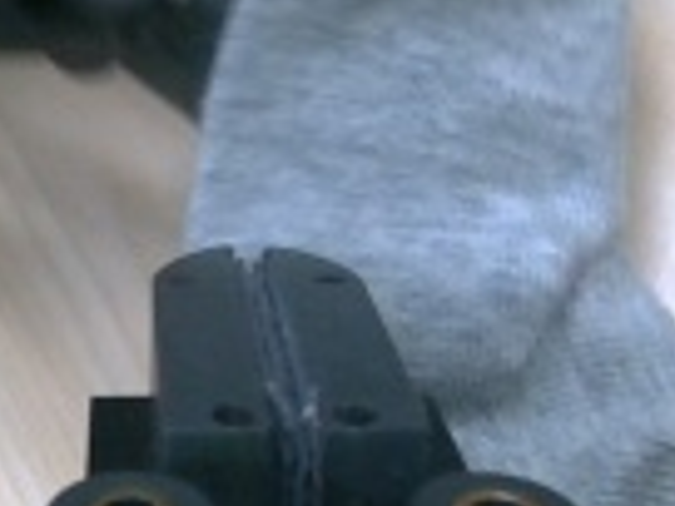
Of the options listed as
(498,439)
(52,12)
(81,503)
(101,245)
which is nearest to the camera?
(81,503)

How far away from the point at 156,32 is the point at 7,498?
0.228 feet

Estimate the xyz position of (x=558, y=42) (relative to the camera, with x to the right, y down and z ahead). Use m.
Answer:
(0.020, -0.020, 0.106)

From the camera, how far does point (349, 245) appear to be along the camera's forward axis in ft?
0.32

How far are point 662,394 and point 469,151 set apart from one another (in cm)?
2.7

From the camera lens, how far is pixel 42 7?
0.12m

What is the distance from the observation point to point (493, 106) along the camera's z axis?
0.10 m

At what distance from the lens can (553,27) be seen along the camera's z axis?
106 mm

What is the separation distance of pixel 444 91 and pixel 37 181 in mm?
92

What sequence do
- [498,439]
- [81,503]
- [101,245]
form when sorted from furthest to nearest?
[101,245] > [498,439] > [81,503]

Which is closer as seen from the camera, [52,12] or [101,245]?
[52,12]

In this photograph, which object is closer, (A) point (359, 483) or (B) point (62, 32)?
(A) point (359, 483)

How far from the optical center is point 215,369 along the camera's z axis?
0.08m

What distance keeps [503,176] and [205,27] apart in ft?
0.14

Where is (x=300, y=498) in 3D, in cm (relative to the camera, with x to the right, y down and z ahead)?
(-0.3, 1.7, 7.7)

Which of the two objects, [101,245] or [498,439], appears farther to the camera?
[101,245]

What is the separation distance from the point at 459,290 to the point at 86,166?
0.09 meters

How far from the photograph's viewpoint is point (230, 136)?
4.03 inches

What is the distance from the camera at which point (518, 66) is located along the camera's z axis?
104mm

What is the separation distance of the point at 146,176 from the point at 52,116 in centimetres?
2.6

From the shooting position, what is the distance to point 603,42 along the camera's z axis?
0.351 feet

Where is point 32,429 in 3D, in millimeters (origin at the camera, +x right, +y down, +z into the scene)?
(-44, 25, 149)

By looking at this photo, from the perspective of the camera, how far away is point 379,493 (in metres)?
0.07
